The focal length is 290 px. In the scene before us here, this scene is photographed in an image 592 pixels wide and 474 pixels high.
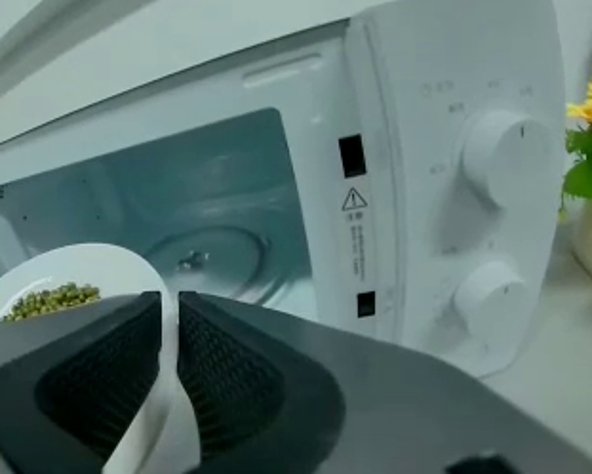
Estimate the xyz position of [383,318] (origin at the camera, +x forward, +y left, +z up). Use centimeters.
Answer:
(20.0, -5.6, -5.2)

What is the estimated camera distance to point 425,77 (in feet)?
0.350

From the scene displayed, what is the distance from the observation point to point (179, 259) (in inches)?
13.95

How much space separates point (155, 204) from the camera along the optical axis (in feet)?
1.481

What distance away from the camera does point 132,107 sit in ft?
0.421

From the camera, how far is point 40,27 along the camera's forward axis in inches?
23.33

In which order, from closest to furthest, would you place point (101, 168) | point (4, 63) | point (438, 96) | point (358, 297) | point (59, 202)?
point (438, 96)
point (358, 297)
point (59, 202)
point (101, 168)
point (4, 63)

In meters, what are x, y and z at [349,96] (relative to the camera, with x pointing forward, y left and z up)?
(0.138, -0.030, 0.066)

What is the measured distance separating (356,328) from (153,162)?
370mm

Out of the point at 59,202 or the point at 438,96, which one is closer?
the point at 438,96

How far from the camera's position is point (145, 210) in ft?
1.485

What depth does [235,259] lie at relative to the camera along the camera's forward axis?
346 millimetres

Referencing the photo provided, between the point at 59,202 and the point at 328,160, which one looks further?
the point at 59,202

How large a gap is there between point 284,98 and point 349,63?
0.116ft

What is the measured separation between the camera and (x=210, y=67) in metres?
0.122

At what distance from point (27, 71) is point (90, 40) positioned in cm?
43.8

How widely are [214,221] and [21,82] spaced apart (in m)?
1.280

